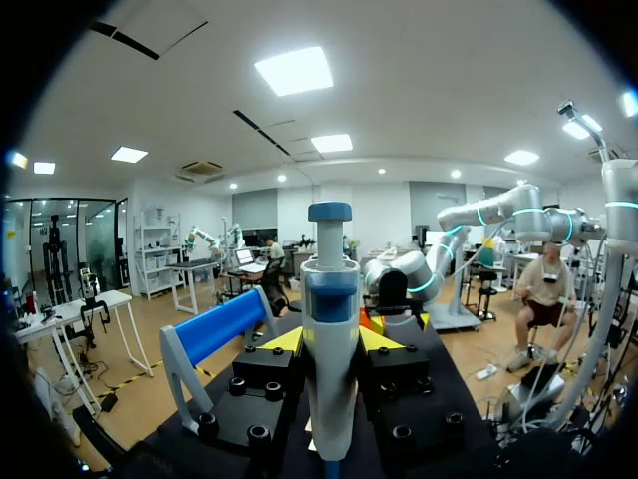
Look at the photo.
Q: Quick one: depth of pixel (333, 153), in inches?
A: It's 145.9 inches away.
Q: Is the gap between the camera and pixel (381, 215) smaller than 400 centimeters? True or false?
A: false
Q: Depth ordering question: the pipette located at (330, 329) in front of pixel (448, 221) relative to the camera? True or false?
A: true
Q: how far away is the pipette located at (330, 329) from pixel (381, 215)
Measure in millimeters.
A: Just about 5584 millimeters.
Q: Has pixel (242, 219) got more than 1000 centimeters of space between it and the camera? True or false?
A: false
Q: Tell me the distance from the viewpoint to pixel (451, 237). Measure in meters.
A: About 0.793 meters.
